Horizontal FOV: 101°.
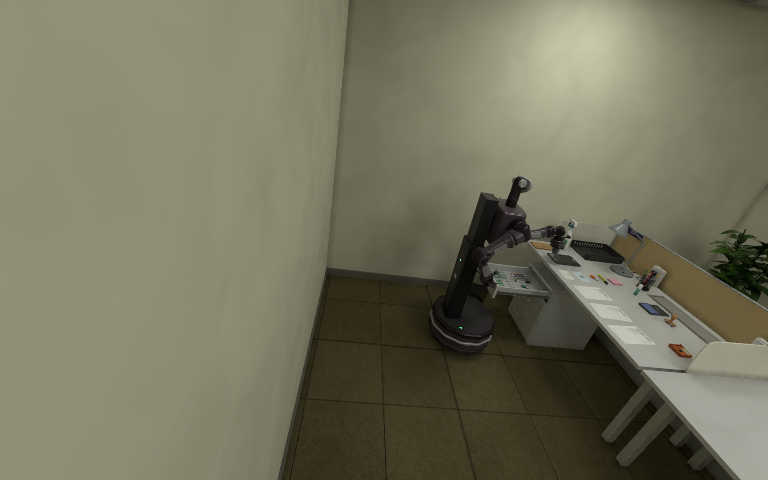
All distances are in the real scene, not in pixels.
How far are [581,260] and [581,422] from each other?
1.229 metres

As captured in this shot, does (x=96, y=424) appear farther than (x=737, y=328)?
No

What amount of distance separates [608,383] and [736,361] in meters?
1.012

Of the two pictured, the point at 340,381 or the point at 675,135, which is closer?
the point at 340,381

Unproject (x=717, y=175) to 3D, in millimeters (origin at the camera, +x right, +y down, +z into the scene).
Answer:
(2992, -579, 2843)

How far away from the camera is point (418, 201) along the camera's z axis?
112.97 inches

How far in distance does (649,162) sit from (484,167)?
144.9cm

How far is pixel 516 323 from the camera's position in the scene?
292.1 cm

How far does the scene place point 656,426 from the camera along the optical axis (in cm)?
174.8

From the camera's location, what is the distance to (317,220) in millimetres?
1886

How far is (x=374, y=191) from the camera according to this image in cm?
281.0

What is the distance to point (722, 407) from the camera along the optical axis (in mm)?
1498

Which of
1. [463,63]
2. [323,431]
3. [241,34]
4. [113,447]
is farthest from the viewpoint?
[463,63]

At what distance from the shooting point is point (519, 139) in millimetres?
2635

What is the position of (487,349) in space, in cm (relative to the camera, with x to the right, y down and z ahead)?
(86.1, 91.1, 263.5)

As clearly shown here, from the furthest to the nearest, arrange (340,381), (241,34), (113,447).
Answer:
1. (340,381)
2. (241,34)
3. (113,447)

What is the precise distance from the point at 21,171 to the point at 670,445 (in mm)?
3211

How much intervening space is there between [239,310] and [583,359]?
9.838ft

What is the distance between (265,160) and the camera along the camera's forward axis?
71.2 cm

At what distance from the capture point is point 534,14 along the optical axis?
222.6 centimetres

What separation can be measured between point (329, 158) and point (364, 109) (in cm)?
62.0

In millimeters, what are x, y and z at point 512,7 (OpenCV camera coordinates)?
(893, -1616, 2202)

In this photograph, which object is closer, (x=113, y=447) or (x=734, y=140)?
(x=113, y=447)
